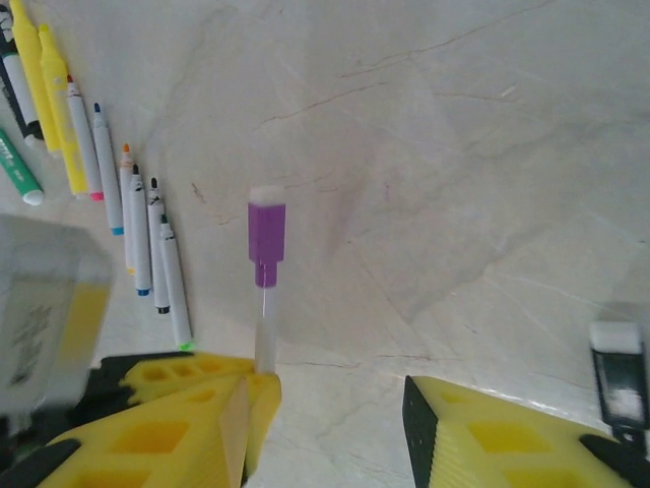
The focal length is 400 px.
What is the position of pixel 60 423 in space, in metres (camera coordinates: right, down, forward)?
(-0.082, 0.056, 0.124)

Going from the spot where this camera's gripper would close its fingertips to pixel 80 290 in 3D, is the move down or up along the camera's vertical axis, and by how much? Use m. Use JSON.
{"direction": "up", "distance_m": 0.024}

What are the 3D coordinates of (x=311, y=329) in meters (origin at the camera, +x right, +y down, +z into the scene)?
(-0.004, 0.042, 0.197)

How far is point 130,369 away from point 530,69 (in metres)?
0.176

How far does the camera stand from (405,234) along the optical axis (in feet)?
0.517

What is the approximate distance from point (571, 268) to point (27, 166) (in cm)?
42.3

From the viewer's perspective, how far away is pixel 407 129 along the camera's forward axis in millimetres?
148

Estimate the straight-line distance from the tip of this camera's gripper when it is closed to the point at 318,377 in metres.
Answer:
0.113

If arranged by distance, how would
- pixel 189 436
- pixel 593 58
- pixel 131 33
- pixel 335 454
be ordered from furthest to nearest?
pixel 131 33 → pixel 335 454 → pixel 593 58 → pixel 189 436

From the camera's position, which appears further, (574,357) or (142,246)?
(142,246)

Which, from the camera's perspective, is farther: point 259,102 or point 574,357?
point 259,102

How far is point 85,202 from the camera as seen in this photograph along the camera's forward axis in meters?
0.308

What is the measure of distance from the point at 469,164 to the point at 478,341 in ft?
0.214

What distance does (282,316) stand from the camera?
20.7cm

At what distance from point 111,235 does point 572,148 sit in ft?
0.958

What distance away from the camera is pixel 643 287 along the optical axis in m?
0.117

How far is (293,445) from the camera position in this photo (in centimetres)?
22.4

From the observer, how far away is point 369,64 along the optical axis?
152 millimetres

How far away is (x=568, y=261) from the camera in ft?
0.415

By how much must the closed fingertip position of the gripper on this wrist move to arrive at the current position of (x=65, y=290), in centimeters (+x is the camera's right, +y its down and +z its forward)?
(-6.5, -2.4, 0.6)

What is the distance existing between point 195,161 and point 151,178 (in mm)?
46

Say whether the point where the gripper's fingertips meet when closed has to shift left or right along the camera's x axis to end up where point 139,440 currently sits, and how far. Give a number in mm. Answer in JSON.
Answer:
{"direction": "left", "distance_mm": 33}

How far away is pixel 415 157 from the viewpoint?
149 millimetres

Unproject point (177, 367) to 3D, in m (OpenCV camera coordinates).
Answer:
(-0.061, 0.052, 0.168)

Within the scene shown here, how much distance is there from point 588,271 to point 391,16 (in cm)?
11.0

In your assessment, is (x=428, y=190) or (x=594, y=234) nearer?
(x=594, y=234)

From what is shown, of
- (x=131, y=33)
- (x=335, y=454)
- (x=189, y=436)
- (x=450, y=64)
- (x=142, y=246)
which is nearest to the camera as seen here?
(x=189, y=436)
